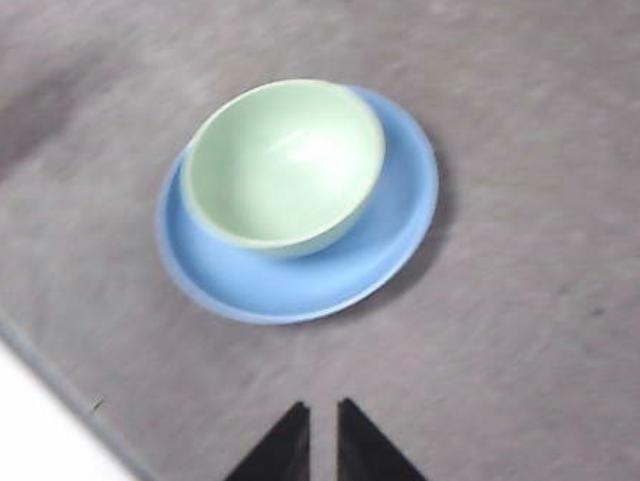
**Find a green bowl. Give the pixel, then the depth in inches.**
(283, 162), 19.2 inches

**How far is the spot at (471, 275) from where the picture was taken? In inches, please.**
17.1 inches.

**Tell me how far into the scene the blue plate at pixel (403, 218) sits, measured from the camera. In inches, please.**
17.9 inches.

